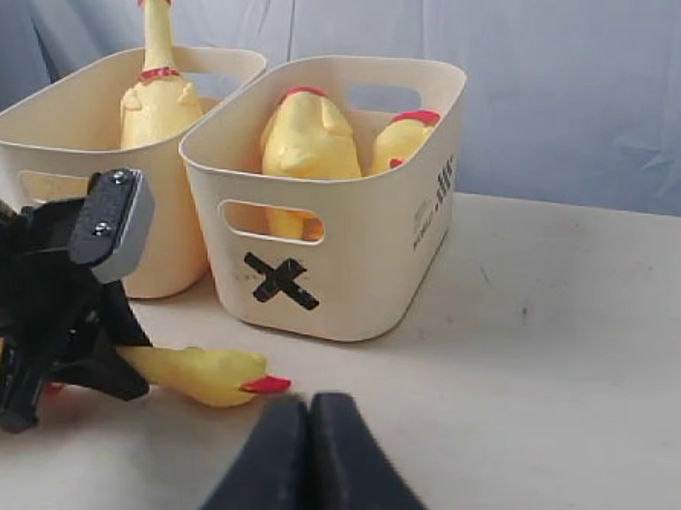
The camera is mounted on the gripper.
### nearer the camera? the spot at (151, 242) or the spot at (480, 229)
spot at (151, 242)

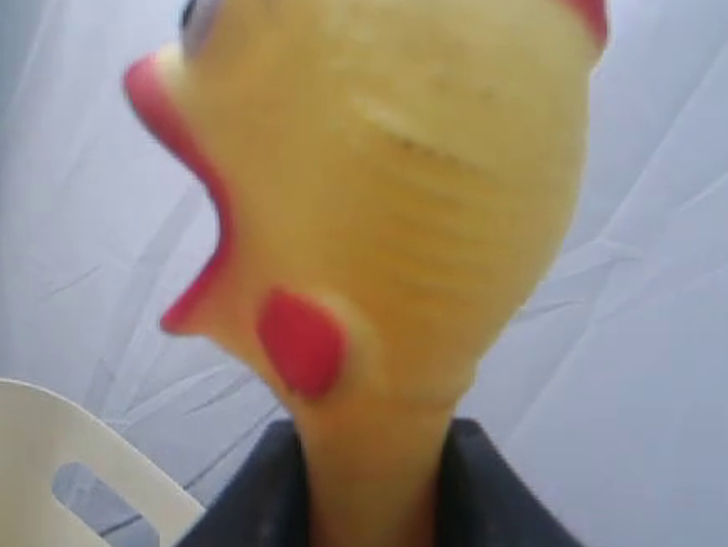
### nearer the camera? the spot at (207, 202) or the spot at (306, 68)
spot at (306, 68)

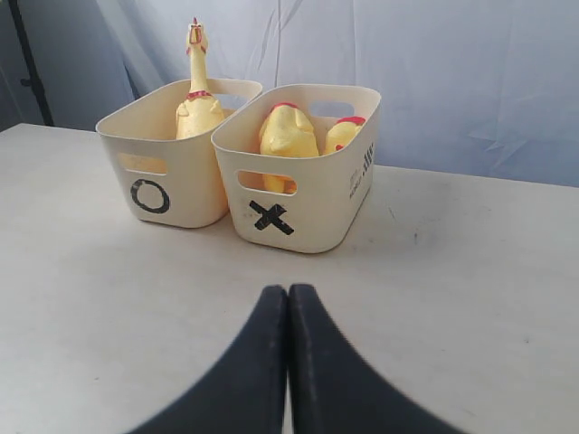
### nearer the camera? the spot at (356, 416) or the spot at (523, 270)
spot at (356, 416)

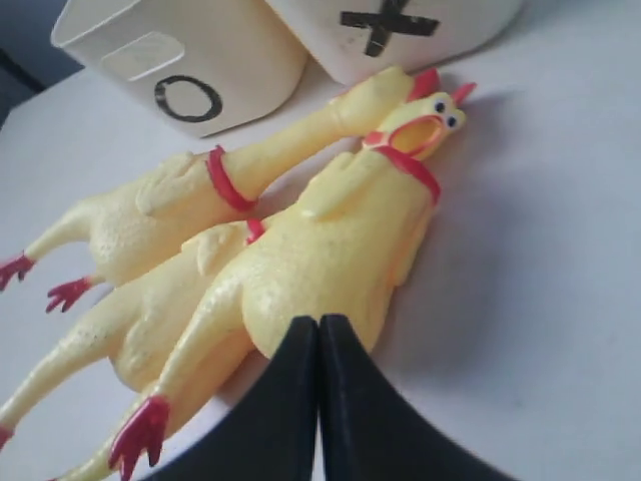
### nearer the camera? the spot at (76, 408) or the spot at (415, 154)
spot at (415, 154)

